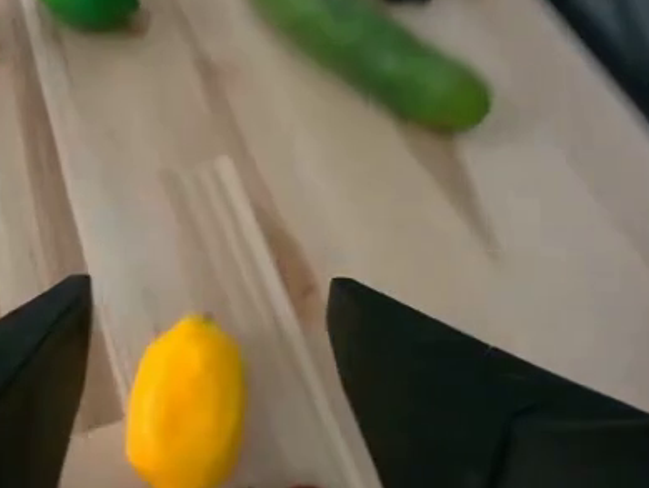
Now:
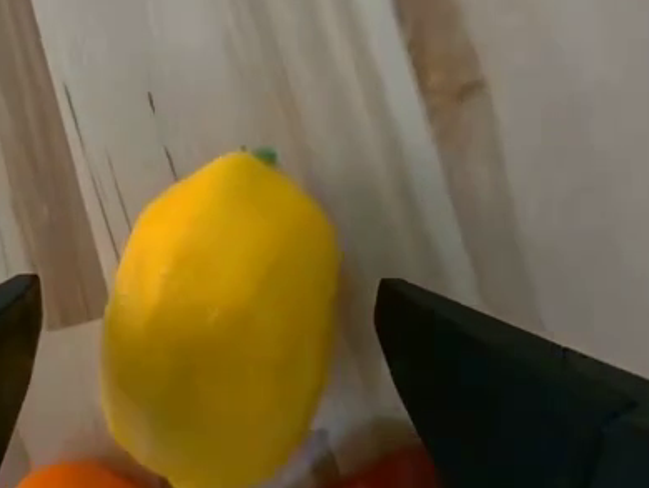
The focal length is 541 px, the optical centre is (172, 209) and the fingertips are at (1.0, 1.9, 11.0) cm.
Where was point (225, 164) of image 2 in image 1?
[188, 321]
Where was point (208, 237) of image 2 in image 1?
[181, 357]
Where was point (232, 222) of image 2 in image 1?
[193, 350]
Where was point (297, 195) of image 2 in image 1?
[223, 332]
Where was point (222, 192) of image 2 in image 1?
[187, 335]
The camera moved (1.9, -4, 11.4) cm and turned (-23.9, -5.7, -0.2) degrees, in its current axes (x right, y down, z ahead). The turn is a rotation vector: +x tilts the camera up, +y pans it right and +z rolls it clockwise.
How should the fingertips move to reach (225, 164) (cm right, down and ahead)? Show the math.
Match in image 1: (188, 321)
Lens distortion: small
With the camera's turn undone = (188, 321) rotated by (23.9, 5.7, 0.2) degrees = (243, 92)
Disparity in y = 92 - 164 = -72 px
Pixels from centre = 92 - 209 = -117 px
Depth = (focal length · move down - pixels from centre · move ahead) / disparity = (541 · (-4) - (-117) · 11.4) / (-72) = (-2164 - (-1333.8)) / (-72) = -830.2 / (-72) = 11.5 cm
Right of the camera = (x - centre x) · depth / focal length = (225 - 172) · 11.5 / 541 = 1.1 cm
Down from the camera = (y - centre y) · depth / focal length = (164 - 209) · 11.5 / 541 = -1.0 cm
From the fingertips = (right, down, depth) - fingertips = (1.1, -1.0, 11.5) - (1.0, 1.9, 11.0) = (0.1, -2.9, 0.5) cm
Is that point where the fingertips would close? no
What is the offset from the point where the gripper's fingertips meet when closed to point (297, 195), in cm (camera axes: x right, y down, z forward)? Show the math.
Match in image 1: (223, 332)
Lens distortion: small
With the camera's turn undone = (223, 332) rotated by (23.9, 5.7, 0.2) degrees = (278, 103)
Disparity in y = 103 - 195 = -92 px
Pixels from centre = 103 - 209 = -106 px
Depth = (focal length · move down - pixels from centre · move ahead) / disparity = (541 · (-4) - (-106) · 11.4) / (-92) = (-2164 - (-1208.4)) / (-92) = -955.6 / (-92) = 10.4 cm
Right of the camera = (x - centre x) · depth / focal length = (297 - 172) · 10.4 / 541 = 2.4 cm
Down from the camera = (y - centre y) · depth / focal length = (195 - 209) · 10.4 / 541 = -0.3 cm
From the fingertips = (right, down, depth) - fingertips = (2.4, -0.3, 10.4) - (1.0, 1.9, 11.0) = (1.4, -2.2, -0.6) cm
Is that point where the fingertips would close? no
